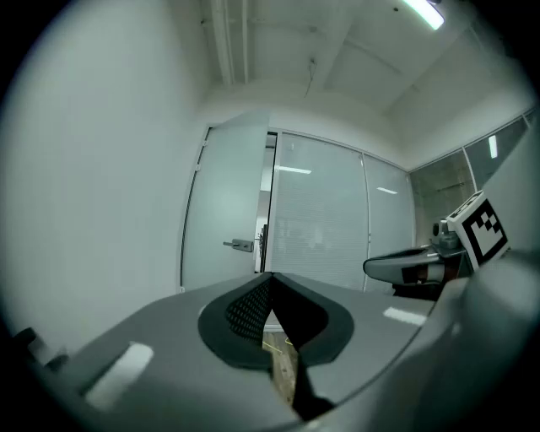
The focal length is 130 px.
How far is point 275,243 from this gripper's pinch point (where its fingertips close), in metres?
1.090

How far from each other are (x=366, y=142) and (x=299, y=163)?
4.092ft

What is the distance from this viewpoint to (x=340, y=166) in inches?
54.32

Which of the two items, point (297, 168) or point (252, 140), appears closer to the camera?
point (252, 140)

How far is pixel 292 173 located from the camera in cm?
129.4

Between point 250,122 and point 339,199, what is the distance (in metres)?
1.208

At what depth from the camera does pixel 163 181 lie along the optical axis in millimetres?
901

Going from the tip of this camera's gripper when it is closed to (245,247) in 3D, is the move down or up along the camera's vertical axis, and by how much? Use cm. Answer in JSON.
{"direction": "down", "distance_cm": 15.7}

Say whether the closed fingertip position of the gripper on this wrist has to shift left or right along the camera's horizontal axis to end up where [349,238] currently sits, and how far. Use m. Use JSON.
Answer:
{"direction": "right", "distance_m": 0.862}

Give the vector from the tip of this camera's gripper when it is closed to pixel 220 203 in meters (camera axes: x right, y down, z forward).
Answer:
(-0.425, -0.147, 0.903)

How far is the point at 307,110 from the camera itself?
4.692 feet

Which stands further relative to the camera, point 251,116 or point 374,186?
point 374,186

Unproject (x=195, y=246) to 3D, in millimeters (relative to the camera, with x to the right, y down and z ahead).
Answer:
(-716, 302, 1086)

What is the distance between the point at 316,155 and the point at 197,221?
1.469m

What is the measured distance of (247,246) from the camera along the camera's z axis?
2.606ft

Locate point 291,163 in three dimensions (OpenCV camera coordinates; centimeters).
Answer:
(22.3, -56.2, 131.0)

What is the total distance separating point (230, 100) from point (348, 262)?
2499mm

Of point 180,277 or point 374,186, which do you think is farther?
point 374,186

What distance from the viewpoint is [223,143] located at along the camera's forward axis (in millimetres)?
1129

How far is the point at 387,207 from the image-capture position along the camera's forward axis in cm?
138.5

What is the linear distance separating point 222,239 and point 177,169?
856 mm

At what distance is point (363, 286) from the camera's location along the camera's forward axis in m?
1.204

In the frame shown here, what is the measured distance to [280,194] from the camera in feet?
4.091

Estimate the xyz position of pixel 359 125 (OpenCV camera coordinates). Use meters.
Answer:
(1.378, -1.408, 1.509)

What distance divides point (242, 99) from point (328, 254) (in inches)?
86.42
